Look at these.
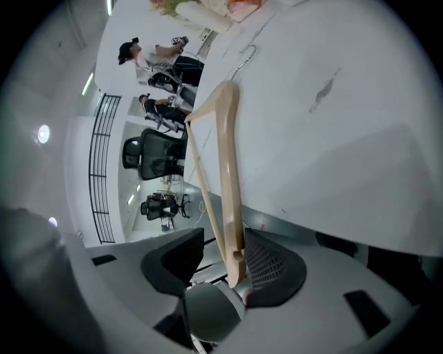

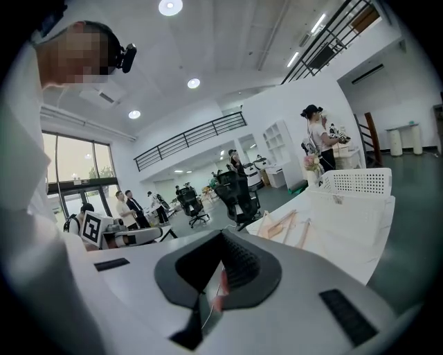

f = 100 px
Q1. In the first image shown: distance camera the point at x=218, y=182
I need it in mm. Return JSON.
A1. {"value_mm": 150}

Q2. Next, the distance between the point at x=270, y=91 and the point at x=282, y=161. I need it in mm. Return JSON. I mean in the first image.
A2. {"value_mm": 73}

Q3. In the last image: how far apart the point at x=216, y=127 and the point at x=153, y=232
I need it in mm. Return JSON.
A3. {"value_mm": 5124}

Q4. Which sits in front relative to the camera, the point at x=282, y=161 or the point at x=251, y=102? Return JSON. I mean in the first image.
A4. {"value": "point at x=282, y=161"}

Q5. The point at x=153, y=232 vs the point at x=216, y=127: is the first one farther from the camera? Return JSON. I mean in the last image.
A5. {"value": false}

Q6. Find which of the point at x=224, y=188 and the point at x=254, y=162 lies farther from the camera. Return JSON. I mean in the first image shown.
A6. {"value": "point at x=224, y=188"}

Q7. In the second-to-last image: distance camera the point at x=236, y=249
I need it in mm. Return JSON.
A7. {"value_mm": 101}

